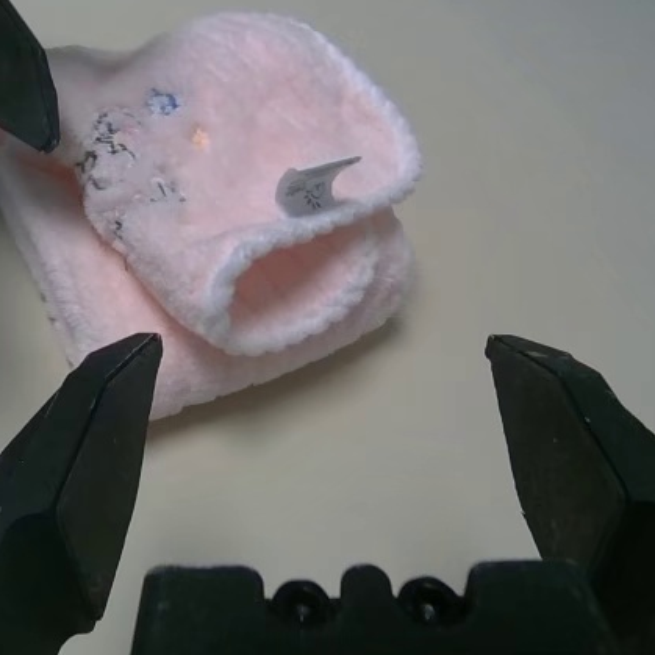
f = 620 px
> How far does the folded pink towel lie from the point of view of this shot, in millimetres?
around 190 mm
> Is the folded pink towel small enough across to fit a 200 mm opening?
yes
